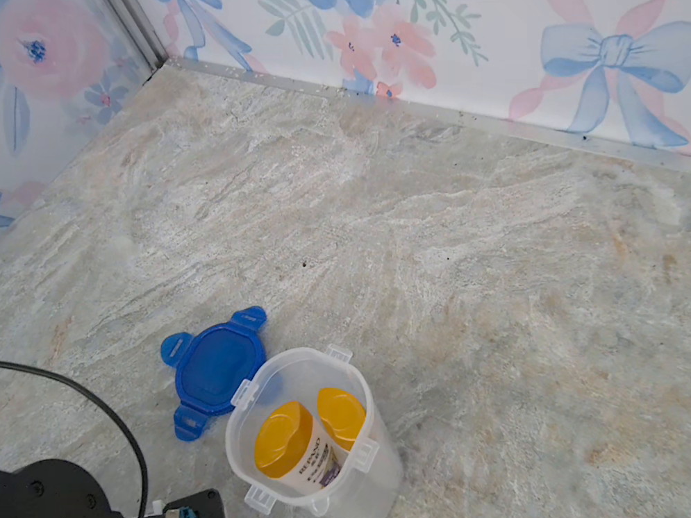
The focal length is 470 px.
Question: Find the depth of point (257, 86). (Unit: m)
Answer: 0.709 m

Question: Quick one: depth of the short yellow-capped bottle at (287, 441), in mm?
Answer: 268 mm

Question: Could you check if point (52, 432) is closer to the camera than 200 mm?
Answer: No

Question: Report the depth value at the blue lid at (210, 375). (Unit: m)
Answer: 0.445 m

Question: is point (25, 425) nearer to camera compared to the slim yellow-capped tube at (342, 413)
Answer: No

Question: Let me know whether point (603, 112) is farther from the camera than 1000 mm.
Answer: No

